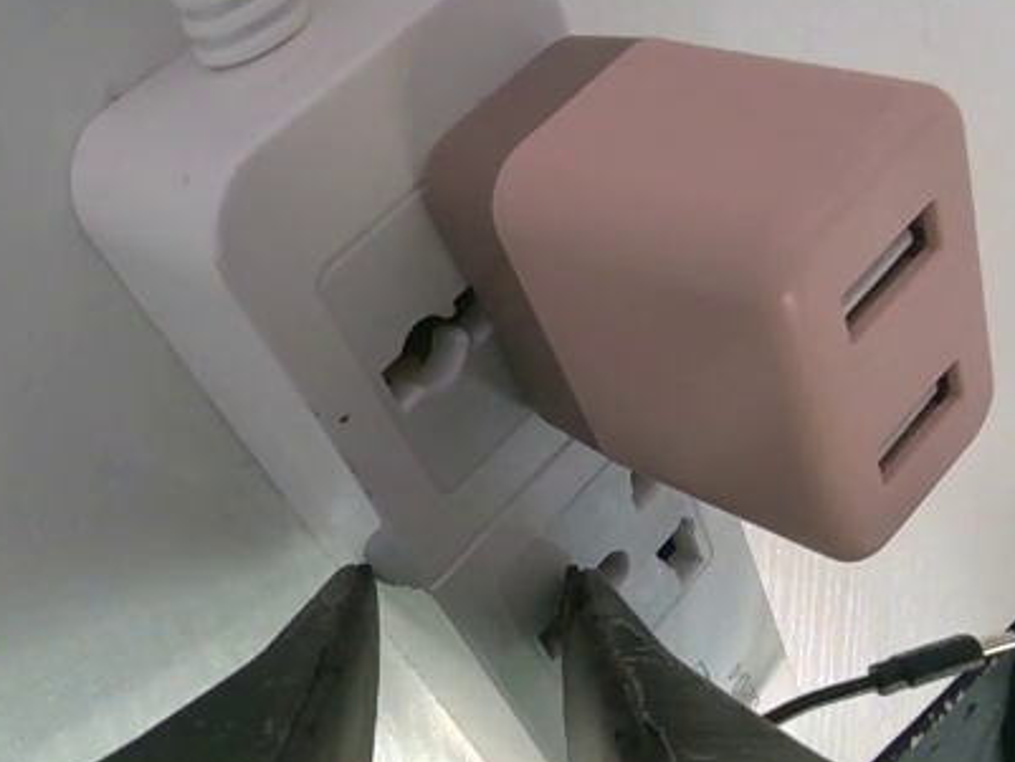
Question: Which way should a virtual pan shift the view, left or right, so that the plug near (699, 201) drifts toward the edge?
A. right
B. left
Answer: B

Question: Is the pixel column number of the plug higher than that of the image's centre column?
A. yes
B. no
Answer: A

